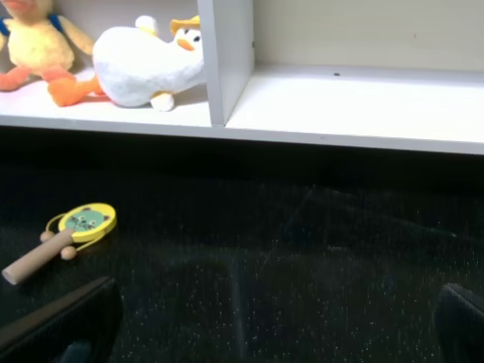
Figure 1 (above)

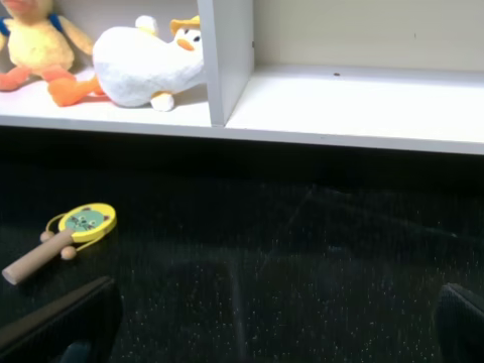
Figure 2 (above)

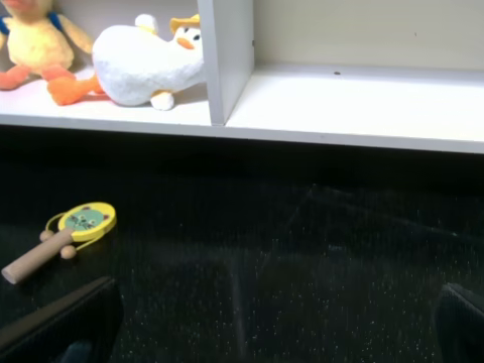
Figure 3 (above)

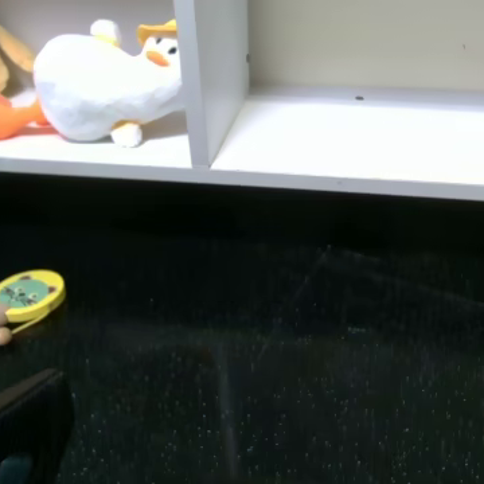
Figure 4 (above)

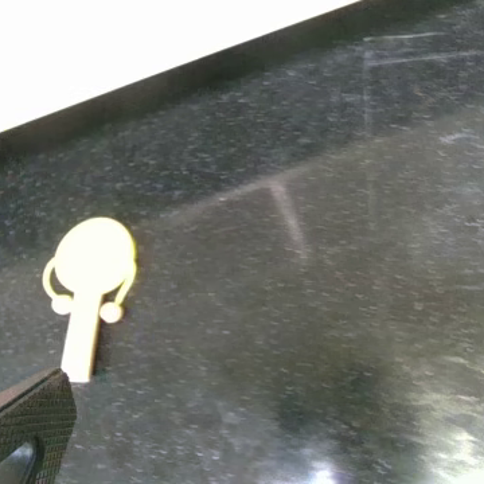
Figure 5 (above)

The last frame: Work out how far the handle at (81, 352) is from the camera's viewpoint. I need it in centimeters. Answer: 25.8cm
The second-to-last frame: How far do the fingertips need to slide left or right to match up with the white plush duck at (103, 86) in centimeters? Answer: left: 13.0cm
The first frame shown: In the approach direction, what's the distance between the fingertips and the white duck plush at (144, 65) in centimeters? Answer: 24.8cm
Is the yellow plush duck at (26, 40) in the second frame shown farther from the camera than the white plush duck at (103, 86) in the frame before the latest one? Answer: yes
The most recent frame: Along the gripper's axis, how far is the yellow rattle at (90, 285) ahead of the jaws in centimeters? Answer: 15.3cm
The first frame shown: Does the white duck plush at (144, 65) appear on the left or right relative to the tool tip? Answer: left
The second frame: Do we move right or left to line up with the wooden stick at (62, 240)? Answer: left
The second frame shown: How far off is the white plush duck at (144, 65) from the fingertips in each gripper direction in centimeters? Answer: left: 13.0cm, up: 2.6cm, forward: 24.8cm
